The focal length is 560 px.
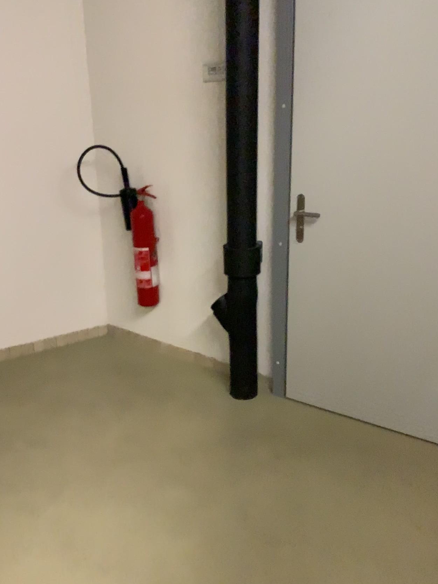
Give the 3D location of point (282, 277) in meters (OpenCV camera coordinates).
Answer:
(0.33, -0.08, 2.94)

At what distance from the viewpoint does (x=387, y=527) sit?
2085mm

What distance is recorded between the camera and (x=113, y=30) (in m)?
3.23

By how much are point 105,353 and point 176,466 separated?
132 centimetres

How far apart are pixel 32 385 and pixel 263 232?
1.57 m

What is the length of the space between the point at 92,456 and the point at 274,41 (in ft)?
6.81

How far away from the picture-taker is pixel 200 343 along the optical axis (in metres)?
3.42

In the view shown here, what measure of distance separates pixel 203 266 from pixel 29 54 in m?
1.59

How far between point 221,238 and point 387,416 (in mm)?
1256

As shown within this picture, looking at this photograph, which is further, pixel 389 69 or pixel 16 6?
pixel 16 6

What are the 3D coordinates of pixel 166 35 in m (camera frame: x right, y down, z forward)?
(-0.28, -1.38, 3.01)

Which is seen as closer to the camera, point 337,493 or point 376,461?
point 337,493

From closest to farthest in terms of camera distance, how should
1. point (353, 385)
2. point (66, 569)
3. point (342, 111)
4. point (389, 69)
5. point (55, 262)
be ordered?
point (66, 569)
point (389, 69)
point (342, 111)
point (353, 385)
point (55, 262)

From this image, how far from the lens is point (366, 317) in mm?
2622

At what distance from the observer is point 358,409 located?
9.09 feet

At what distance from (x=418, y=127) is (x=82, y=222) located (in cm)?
223

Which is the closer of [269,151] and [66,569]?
[66,569]

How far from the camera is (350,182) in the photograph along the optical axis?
8.19 feet

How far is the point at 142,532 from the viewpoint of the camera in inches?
81.9

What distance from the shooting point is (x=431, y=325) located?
244cm

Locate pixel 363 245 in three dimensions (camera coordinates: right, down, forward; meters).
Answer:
(0.65, -0.21, 2.54)

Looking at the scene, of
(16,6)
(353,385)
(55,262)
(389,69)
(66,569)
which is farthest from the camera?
(55,262)

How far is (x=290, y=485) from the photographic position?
2.32 meters
